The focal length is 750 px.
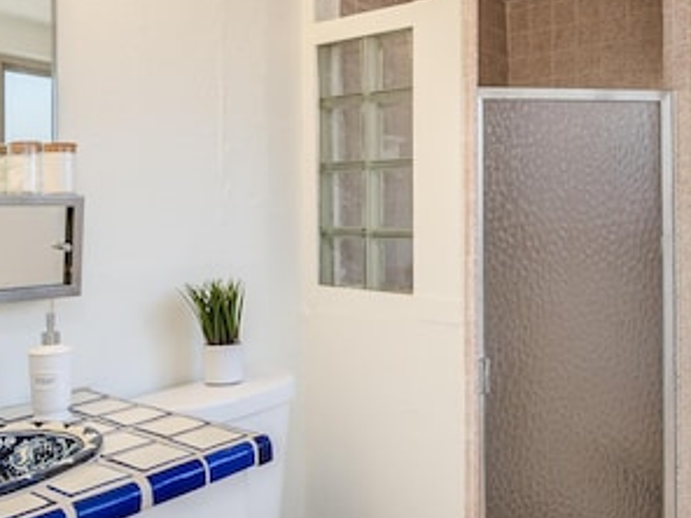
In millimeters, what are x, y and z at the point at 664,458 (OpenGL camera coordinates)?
(941, -586, -2195)

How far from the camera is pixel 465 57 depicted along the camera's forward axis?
198 centimetres

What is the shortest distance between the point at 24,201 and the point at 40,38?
0.36m

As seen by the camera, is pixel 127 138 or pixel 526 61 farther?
pixel 526 61

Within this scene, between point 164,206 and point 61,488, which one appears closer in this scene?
point 61,488

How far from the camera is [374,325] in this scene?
219 centimetres

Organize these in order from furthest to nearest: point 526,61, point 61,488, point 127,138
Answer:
point 526,61 → point 127,138 → point 61,488

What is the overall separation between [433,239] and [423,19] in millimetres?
605

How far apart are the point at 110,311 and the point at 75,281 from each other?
157 mm

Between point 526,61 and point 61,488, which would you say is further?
point 526,61

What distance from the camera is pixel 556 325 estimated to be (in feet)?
7.03

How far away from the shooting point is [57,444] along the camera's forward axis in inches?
56.4

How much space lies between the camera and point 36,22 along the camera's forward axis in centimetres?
164

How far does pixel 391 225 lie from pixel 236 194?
1.47 ft

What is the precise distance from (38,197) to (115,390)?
511 millimetres

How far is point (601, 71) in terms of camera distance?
3082 millimetres

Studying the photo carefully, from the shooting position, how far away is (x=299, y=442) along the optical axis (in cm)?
234

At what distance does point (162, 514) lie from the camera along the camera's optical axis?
4.25 ft

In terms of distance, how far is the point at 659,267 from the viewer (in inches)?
85.5

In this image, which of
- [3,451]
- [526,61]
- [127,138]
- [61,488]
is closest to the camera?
[61,488]

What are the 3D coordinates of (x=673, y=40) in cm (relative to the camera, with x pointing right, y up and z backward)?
(97, 65, -217)

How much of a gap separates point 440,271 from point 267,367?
0.59m

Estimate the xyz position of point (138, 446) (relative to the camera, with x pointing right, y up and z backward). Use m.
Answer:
(-0.37, -0.34, -1.39)
